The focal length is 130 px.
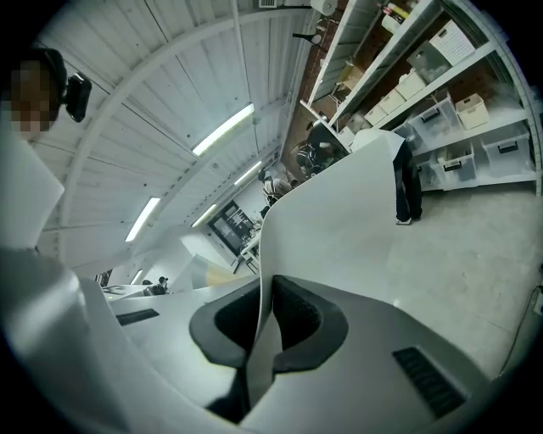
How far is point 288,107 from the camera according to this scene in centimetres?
263.7

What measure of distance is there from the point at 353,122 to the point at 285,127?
2750mm

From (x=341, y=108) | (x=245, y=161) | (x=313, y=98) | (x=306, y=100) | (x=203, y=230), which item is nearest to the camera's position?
(x=341, y=108)

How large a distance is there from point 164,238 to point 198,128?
3.924m

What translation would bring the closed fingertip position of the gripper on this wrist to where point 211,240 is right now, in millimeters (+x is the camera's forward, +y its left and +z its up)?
(4904, 2541, -1133)

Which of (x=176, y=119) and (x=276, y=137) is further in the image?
(x=276, y=137)

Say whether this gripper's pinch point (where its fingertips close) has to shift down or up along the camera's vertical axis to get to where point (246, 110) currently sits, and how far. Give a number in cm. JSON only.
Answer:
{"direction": "up", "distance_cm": 164.5}

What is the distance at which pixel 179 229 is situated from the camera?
13.161 feet

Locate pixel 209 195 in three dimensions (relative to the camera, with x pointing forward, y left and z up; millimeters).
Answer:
(4322, 2282, 598)

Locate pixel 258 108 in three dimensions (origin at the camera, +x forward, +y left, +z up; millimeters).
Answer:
(2335, 311, 2257)

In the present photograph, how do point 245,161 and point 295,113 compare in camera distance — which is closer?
point 295,113

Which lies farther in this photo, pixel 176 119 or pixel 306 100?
pixel 306 100

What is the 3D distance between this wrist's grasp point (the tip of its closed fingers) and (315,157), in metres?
1.947

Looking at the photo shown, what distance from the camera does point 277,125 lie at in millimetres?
3567

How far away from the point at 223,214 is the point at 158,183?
10.237 ft

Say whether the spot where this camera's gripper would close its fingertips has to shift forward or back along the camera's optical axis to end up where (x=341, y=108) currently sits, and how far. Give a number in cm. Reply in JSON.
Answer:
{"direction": "forward", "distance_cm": 108.9}

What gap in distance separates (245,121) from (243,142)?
2.551ft

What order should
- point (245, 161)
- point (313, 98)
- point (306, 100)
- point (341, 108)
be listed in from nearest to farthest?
point (341, 108) → point (313, 98) → point (306, 100) → point (245, 161)

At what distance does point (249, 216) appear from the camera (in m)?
5.045

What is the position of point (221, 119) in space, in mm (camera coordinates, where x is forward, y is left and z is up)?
(1978, 934, 1695)

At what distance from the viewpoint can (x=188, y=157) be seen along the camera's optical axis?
2153 mm

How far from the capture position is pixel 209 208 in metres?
4.190

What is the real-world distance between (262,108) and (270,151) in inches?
77.48

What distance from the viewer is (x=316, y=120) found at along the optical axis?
7.083ft

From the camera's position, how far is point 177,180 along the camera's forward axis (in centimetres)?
242.3

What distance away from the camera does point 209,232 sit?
16.469ft

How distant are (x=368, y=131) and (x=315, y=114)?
0.919 metres
